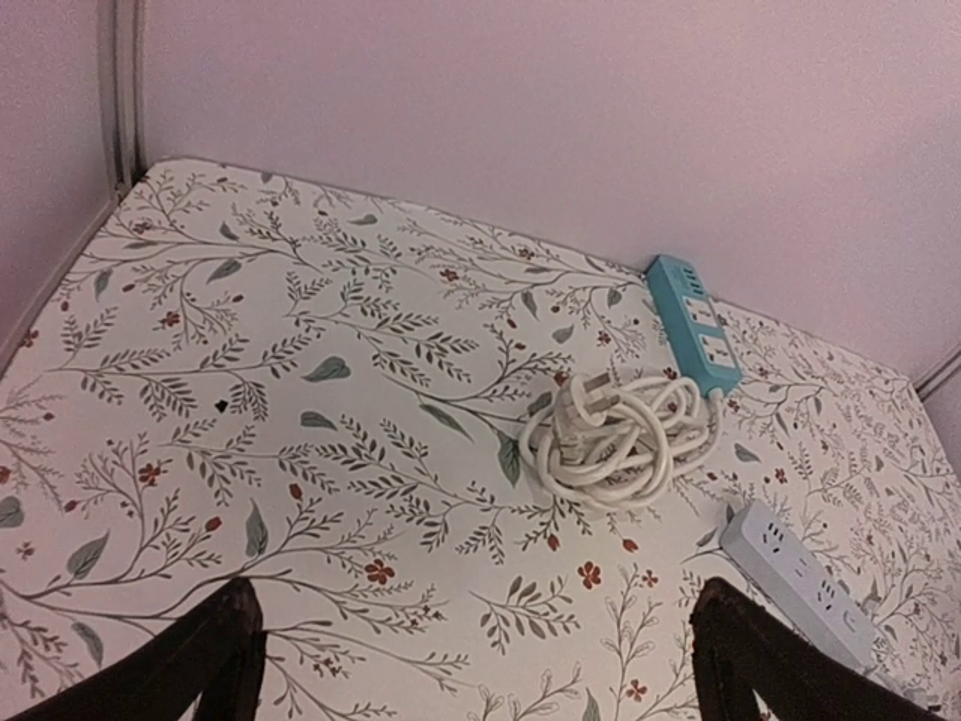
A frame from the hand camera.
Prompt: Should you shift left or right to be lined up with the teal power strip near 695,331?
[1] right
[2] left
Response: 1

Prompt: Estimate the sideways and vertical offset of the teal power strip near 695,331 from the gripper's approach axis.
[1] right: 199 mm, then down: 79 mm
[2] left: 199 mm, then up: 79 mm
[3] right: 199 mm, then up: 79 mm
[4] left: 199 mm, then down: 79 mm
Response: 1

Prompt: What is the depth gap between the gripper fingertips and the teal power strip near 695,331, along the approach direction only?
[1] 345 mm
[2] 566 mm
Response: 1

